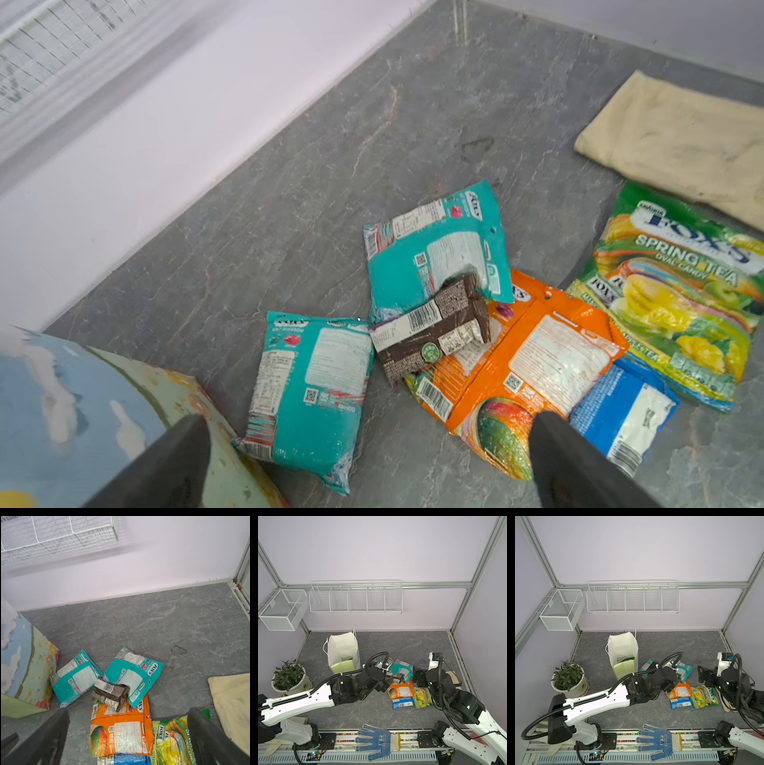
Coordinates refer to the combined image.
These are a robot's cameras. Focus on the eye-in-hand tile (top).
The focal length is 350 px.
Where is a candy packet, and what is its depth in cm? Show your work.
Position in the image: (687, 286)
Edges: (644, 362), (715, 221)
Apparent size = √((715 − 644)² + (362 − 221)²) = 158 px
True size ≈ 14.0 cm
Distance from the camera = focal length × true size / apparent size = 350 × 14.0 / 158 = 31.0 cm
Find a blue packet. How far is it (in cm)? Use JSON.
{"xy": [628, 415], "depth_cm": 27.2}
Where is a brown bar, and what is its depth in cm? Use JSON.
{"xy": [429, 334], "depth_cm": 32.1}
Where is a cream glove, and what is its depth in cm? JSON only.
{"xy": [719, 157], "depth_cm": 34.6}
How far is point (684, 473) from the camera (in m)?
0.259
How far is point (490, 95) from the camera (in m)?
0.498
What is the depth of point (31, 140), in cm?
45.3
